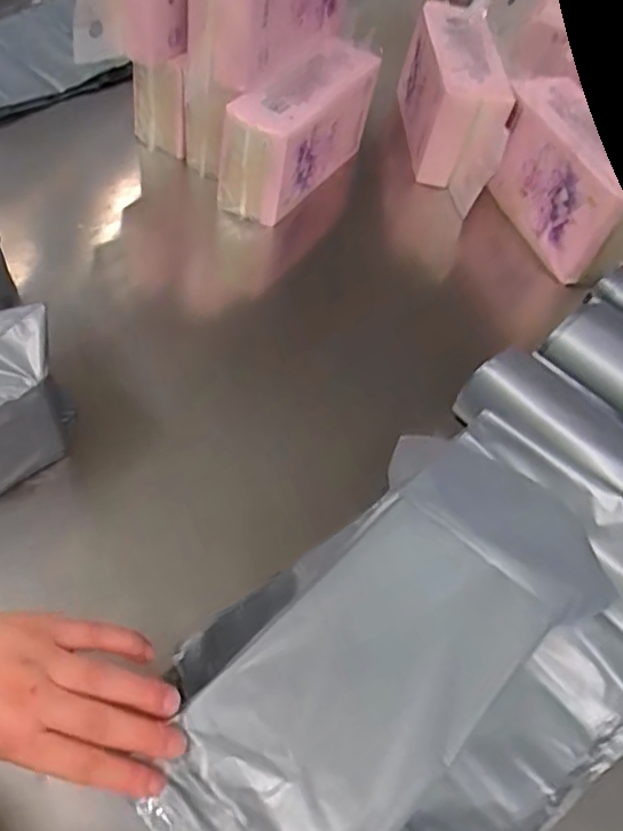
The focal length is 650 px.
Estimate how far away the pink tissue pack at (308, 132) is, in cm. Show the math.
Edges: (218, 203), (380, 58)
Actual size ≈ 28.2 cm
Apparent size = √((380 - 218)² + (203 - 58)²) = 217 px
Depth = focal length · actual size / apparent size = 650 · 28.2 / 217 = 84.5 cm
